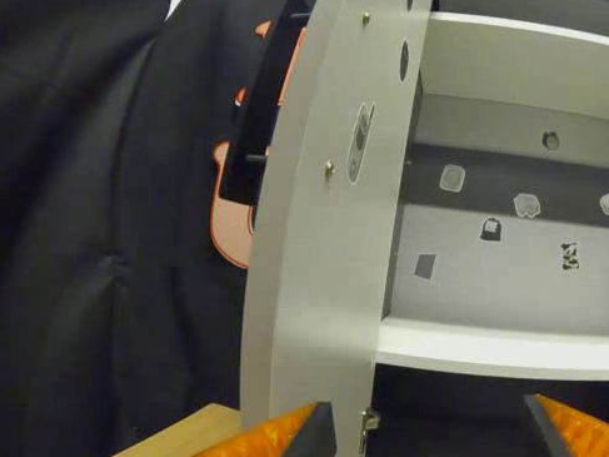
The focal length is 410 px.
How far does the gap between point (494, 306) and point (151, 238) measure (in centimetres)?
69.6

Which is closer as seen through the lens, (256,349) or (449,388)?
(256,349)

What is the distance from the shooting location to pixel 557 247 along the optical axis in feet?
1.61

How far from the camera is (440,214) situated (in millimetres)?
547

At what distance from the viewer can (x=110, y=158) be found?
2.697ft

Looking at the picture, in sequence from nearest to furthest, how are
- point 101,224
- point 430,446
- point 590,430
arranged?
point 590,430 < point 430,446 < point 101,224

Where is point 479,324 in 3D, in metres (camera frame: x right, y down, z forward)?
(0.247, 0.163, 0.526)

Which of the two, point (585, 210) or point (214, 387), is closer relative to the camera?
point (585, 210)

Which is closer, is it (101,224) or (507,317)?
(507,317)

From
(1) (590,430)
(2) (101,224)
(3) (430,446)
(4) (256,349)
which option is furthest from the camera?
(2) (101,224)

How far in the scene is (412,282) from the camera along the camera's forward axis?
0.56 meters

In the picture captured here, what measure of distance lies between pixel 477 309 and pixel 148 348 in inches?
28.42

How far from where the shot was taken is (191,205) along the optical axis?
83.5 centimetres

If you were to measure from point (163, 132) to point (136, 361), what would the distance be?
59.0cm

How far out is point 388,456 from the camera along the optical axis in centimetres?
41.4

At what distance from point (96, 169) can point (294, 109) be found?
0.81 m

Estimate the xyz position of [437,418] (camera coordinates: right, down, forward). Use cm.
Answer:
(17.5, 32.2, 50.8)

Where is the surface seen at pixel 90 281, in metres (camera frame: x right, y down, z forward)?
(-0.493, 0.129, 0.808)

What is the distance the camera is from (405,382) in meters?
0.52

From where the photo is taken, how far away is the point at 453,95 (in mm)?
556

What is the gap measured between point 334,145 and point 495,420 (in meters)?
0.53

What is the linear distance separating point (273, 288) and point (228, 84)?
79.0 centimetres

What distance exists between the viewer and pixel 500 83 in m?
0.49
